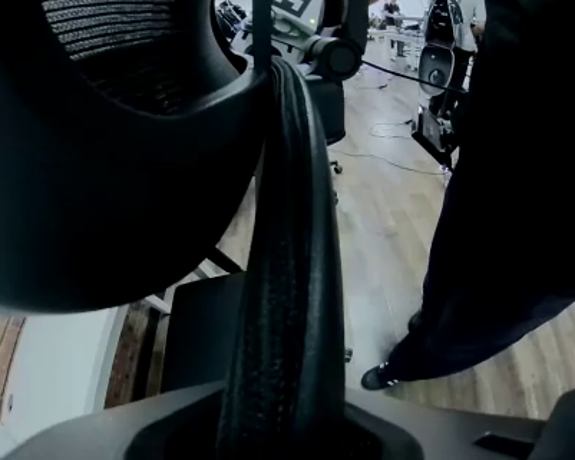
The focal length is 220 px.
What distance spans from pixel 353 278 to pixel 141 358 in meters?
1.312

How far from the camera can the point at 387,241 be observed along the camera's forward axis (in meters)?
1.226

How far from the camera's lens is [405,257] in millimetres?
1134

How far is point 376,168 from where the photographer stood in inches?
66.42

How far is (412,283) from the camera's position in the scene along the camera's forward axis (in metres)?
1.026

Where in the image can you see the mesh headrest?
(66,98)

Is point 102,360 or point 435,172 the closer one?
point 102,360

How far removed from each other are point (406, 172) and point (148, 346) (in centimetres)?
216.3

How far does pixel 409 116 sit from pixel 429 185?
47.12 inches

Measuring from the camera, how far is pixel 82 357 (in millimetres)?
311

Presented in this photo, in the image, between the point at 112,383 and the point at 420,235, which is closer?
the point at 112,383

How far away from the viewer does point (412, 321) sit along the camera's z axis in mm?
868

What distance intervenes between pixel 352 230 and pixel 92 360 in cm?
135.1

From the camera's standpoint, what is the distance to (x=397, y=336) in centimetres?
87.4

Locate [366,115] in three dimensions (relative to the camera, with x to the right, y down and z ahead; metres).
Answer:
(0.888, -1.311, 2.342)

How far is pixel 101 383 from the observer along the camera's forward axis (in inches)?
11.53

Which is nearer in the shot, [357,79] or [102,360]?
[102,360]

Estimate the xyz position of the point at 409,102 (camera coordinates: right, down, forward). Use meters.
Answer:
(1.498, -1.617, 2.422)
